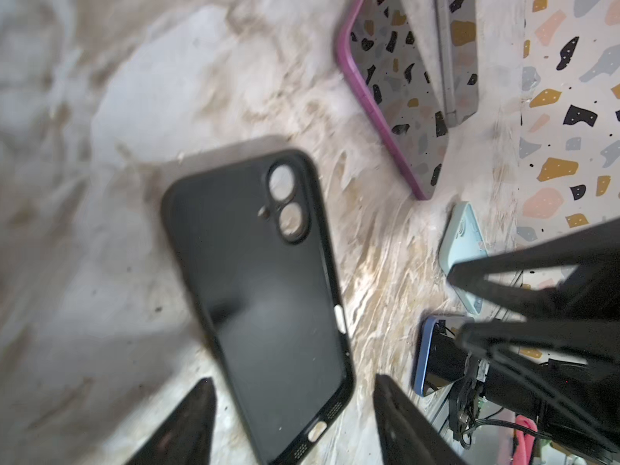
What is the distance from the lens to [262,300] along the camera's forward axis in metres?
0.13

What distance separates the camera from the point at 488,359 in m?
0.13

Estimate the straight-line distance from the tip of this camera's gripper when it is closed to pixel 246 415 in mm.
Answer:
50

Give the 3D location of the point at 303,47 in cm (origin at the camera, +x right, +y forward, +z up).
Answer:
(-0.4, 13.9, 8.9)

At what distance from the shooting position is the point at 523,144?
0.55m

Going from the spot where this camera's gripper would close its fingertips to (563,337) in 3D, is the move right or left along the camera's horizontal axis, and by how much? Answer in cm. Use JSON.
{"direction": "right", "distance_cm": 10.3}

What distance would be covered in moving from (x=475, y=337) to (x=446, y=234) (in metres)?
0.17

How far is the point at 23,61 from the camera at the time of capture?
0.07 meters

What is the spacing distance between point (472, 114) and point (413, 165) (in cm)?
16.7

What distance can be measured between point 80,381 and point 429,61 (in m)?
0.30

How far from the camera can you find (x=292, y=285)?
139 mm

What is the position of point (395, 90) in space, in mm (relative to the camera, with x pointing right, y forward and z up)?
(58, 189, 91)

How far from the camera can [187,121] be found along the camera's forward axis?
100 millimetres

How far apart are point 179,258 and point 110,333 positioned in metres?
0.03

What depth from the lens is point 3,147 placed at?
2.65 inches

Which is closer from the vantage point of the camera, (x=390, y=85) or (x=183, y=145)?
(x=183, y=145)

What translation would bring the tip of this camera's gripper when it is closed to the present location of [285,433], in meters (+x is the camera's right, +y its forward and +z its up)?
(-0.008, 0.050, -0.050)

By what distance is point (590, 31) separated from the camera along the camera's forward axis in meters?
0.46

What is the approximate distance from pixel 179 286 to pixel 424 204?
21.7 centimetres

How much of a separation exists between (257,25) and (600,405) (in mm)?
217

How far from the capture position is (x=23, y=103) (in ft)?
0.23

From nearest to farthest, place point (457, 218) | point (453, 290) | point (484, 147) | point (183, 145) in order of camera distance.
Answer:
1. point (183, 145)
2. point (457, 218)
3. point (453, 290)
4. point (484, 147)

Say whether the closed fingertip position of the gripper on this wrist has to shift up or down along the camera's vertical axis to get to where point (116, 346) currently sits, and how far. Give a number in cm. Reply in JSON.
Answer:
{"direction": "up", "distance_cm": 1.8}

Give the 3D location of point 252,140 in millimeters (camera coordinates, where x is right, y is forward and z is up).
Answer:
(-27, 120, 39)

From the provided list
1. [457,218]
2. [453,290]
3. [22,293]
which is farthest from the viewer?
[453,290]

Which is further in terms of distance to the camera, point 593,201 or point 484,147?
point 593,201

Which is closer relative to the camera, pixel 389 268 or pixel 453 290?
pixel 389 268
